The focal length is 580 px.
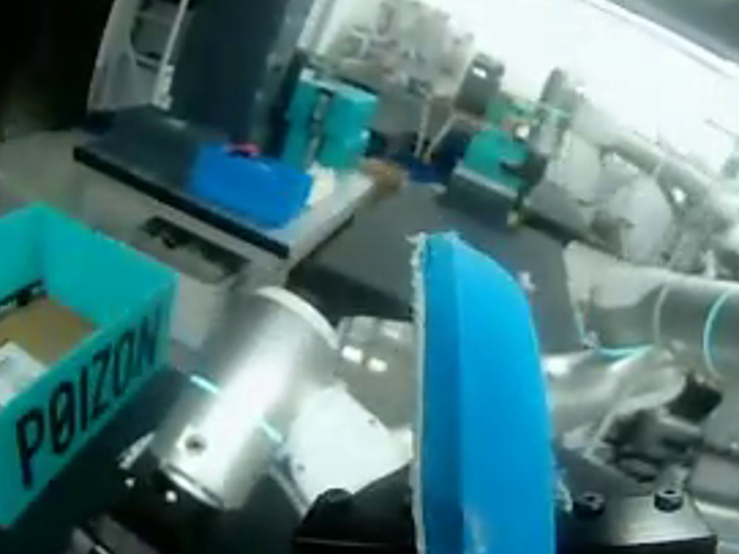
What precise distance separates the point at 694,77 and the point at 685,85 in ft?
0.411

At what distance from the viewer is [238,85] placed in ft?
5.909

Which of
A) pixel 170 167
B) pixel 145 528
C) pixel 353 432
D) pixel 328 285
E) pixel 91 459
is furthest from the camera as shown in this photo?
pixel 170 167

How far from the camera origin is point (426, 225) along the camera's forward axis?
78.32 inches

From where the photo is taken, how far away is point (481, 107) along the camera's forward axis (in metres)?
5.282

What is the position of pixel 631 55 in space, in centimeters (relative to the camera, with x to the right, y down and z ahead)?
(248.7, -216.8, 489.9)

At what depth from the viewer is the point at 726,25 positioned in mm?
4469

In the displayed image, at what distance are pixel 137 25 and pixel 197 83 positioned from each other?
3.317m

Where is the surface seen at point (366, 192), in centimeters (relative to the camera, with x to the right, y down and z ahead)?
(-1.3, -31.3, 214.7)

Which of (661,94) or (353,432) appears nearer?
(353,432)

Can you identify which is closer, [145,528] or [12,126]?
[145,528]

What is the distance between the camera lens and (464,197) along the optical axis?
2320mm

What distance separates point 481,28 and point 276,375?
216.36 inches

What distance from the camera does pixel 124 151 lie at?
1.665 meters

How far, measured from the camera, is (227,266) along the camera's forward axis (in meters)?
2.047

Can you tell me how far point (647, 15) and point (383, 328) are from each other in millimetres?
4954

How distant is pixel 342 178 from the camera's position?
2196mm

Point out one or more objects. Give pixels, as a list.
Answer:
- insole (481, 492)
